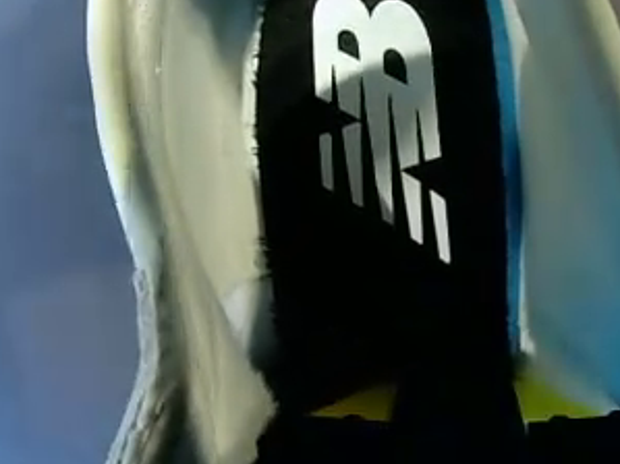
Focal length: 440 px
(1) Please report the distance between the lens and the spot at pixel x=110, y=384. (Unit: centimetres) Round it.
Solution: Around 16 cm
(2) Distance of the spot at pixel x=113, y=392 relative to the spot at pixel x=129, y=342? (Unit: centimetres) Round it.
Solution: Around 3 cm
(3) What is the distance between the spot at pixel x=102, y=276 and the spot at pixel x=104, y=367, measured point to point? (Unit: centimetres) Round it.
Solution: Around 4 cm
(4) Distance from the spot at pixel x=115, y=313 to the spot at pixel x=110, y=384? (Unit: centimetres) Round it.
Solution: Around 3 cm
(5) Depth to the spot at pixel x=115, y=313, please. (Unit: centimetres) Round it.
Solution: Around 16 cm
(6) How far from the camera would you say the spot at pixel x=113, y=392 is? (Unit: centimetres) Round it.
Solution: Around 16 cm
